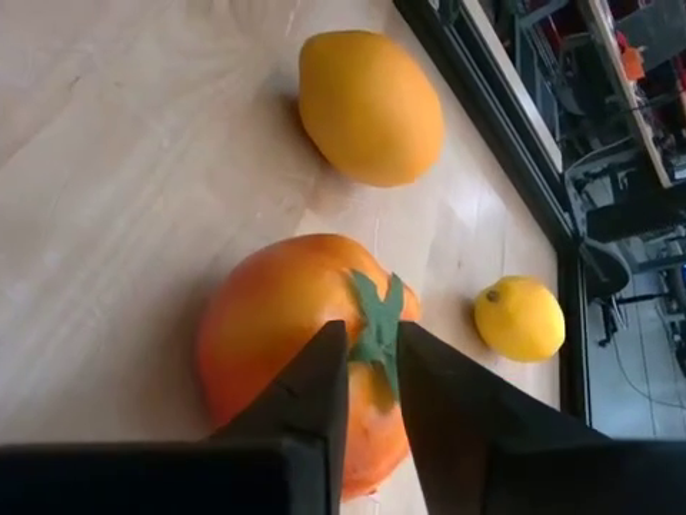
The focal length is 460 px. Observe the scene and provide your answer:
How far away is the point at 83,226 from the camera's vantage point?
0.441ft

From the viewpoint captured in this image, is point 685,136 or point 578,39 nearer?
point 578,39

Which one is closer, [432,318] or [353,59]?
[353,59]

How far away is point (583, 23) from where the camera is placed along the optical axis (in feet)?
9.56

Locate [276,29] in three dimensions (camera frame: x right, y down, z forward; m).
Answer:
(-0.033, -0.112, 0.226)

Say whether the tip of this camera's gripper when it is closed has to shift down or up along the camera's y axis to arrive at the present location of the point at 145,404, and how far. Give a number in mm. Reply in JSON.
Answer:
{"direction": "down", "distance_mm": 25}

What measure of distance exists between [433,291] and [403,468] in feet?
0.34

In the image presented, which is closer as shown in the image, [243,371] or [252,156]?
[243,371]

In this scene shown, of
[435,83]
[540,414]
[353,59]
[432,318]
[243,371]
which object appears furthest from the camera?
[435,83]

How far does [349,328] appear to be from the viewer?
0.12 m

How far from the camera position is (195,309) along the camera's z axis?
15.6 cm

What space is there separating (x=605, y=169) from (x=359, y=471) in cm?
380.0

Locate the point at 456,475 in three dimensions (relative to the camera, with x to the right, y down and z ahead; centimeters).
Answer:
(1.6, 3.0, 6.5)

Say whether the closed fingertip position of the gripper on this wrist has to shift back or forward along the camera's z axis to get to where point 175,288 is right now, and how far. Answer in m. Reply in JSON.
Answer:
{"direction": "forward", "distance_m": 0.043}

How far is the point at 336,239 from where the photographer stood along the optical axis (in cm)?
13.9

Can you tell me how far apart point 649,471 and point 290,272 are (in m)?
0.10

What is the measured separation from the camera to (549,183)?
484mm

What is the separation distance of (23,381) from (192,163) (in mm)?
90

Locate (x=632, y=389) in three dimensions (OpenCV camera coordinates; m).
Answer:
(2.346, 1.075, 3.797)

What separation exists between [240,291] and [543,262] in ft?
1.30

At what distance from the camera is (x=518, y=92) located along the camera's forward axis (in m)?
0.52

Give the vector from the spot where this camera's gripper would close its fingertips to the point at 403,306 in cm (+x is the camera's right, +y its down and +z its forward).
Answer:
(1.1, -0.5, 2.7)

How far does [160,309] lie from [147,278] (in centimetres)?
1.1

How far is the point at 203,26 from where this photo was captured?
19.0 centimetres

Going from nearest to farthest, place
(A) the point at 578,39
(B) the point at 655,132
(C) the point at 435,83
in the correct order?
(C) the point at 435,83, (A) the point at 578,39, (B) the point at 655,132

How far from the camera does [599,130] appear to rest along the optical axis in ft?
10.63

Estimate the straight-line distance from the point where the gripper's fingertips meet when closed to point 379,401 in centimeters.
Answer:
1.9
